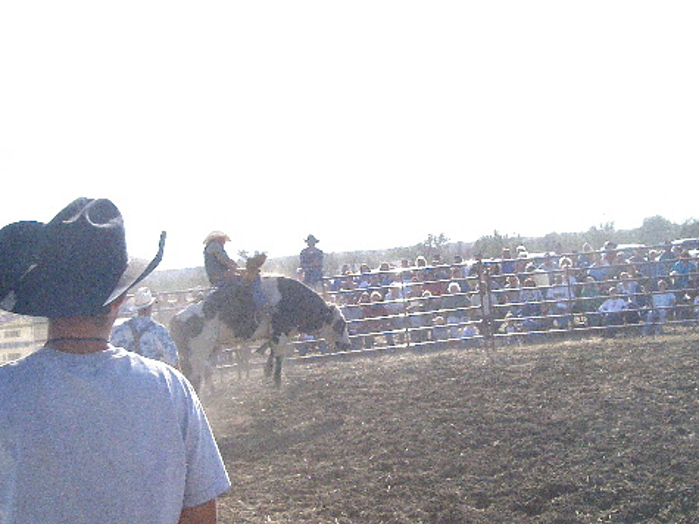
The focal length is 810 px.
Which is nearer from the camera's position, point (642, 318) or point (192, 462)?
point (192, 462)

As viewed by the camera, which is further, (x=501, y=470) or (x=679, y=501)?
(x=501, y=470)

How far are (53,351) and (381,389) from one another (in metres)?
9.18

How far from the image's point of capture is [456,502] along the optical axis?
634 centimetres

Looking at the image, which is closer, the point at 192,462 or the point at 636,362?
the point at 192,462

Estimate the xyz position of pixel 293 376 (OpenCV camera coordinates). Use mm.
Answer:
(-944, 1929, 13752)

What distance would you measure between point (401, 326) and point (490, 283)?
6.64ft

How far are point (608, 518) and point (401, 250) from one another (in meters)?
49.9

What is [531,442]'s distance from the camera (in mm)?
7504

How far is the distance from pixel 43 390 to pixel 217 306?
1014cm

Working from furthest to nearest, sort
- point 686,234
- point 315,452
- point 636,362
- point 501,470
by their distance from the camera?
point 686,234 > point 636,362 > point 315,452 > point 501,470

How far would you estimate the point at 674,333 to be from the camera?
13299mm

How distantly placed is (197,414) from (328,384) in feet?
33.1

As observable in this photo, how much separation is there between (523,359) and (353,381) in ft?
8.20

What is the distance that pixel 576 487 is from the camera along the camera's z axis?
633 centimetres

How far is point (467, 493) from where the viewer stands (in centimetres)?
647

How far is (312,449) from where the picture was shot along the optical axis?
853cm

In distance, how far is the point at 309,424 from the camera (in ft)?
31.9

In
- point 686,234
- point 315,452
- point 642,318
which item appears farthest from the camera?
point 686,234

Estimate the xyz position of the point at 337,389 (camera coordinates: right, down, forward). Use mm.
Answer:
(-166, 1811, 11555)

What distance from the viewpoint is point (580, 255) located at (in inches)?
594

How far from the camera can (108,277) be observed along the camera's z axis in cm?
199

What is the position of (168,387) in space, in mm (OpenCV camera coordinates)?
(-448, 312, 2021)
